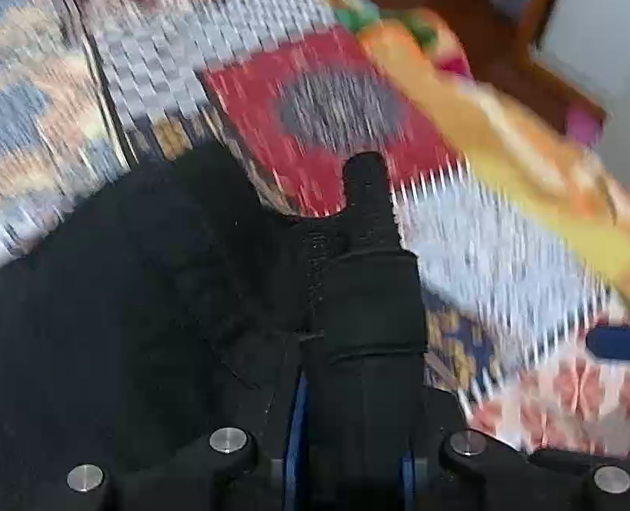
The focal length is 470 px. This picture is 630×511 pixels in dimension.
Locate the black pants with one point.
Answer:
(41, 353)

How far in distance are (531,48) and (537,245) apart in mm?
1235

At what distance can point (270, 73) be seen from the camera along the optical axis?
0.42 m

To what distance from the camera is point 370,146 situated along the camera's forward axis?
15.06 inches

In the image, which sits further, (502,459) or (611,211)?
(611,211)

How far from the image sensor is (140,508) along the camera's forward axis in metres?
0.07

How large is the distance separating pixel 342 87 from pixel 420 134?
0.280 feet

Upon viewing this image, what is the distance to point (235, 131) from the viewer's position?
380mm

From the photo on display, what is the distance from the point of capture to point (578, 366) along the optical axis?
265mm

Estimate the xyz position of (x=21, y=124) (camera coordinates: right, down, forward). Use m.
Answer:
(-0.245, -0.104, 0.326)

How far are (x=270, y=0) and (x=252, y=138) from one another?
20.8 cm

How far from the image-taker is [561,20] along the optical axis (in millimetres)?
1129

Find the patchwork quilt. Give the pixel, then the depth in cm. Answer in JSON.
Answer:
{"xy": [326, 107], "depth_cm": 40.3}

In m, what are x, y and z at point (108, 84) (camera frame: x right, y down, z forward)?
(-0.186, -0.148, 0.371)

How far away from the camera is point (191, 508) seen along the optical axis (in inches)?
2.52

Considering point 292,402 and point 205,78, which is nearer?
point 292,402

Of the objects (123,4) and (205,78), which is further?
(123,4)

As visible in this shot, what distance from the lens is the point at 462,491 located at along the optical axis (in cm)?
6.8

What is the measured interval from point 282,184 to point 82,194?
0.478 feet
